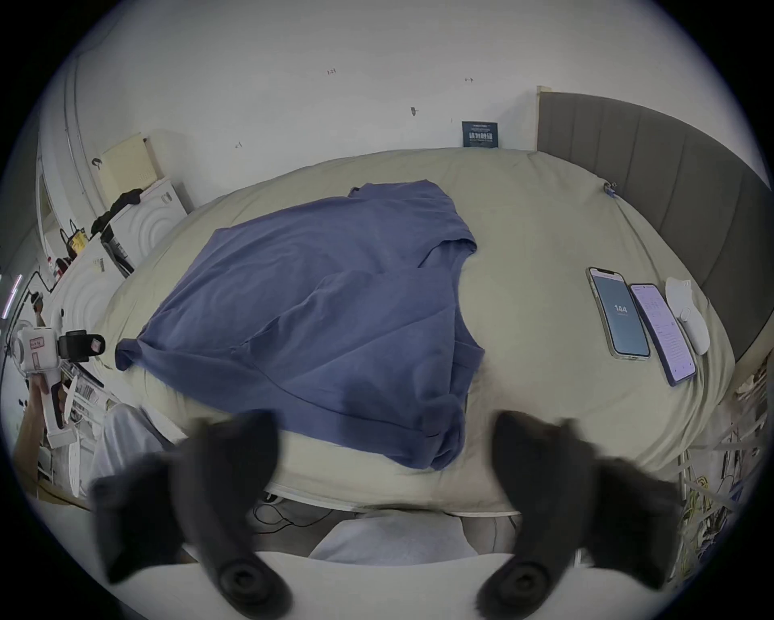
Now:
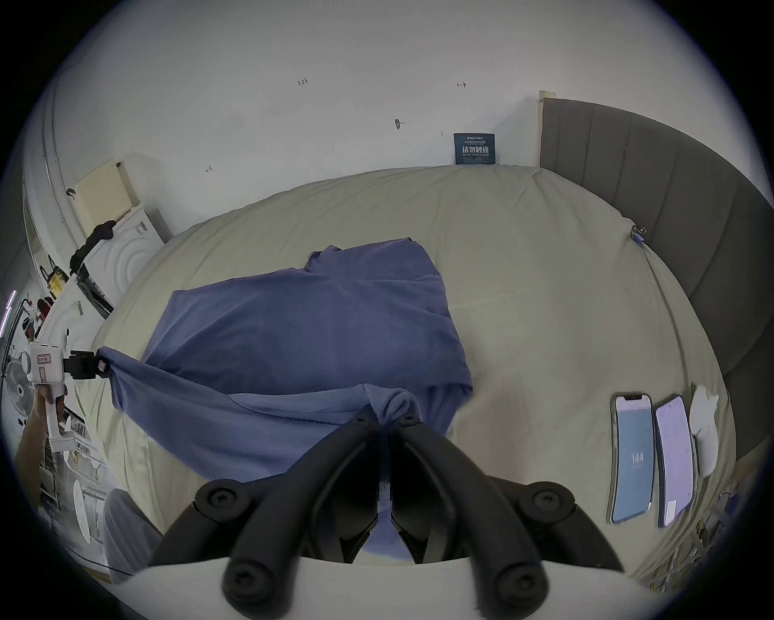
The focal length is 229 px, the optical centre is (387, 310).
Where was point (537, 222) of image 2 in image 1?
[527, 178]
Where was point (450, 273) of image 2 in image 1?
[459, 198]
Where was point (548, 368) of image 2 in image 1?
[534, 243]
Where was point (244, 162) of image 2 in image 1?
[272, 140]
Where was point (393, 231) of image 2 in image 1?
[414, 180]
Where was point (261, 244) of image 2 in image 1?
[299, 194]
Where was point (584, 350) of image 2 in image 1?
[563, 239]
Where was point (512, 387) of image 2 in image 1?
[509, 249]
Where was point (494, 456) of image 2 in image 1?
[504, 283]
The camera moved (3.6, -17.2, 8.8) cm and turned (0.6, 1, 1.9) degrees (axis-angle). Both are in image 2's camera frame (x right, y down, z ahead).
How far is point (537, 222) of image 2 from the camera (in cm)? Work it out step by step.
Same point in image 1: (527, 178)
Lens distortion: too large to triangulate
Estimated depth ≈ 39.5 cm
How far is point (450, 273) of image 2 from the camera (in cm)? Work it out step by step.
Same point in image 1: (459, 198)
Lens distortion: too large to triangulate
Estimated depth ≈ 33.6 cm
